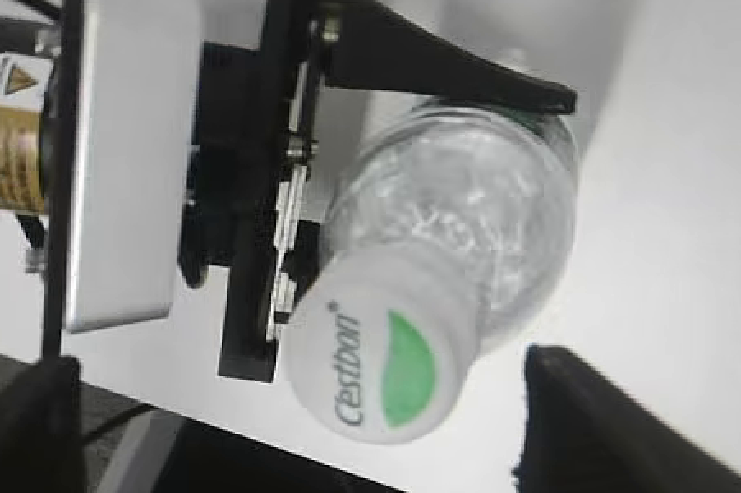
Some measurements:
What is the separation between the fingertips and the white cap? (in inches) 0.8 in
What is the separation between the fingertips and the bottle? (in inches) 2.7 in
